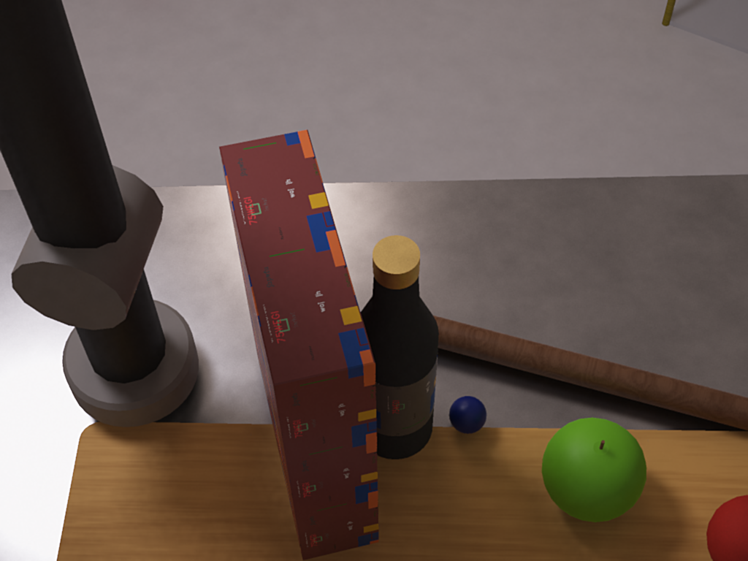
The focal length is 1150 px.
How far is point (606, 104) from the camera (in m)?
2.06
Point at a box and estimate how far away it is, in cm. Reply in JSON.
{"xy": [307, 340], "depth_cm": 65.0}
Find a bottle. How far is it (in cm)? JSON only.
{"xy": [401, 349], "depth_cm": 77.2}
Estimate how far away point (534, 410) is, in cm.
92.1
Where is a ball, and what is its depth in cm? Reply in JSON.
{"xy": [467, 414], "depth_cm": 88.6}
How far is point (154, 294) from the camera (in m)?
0.99
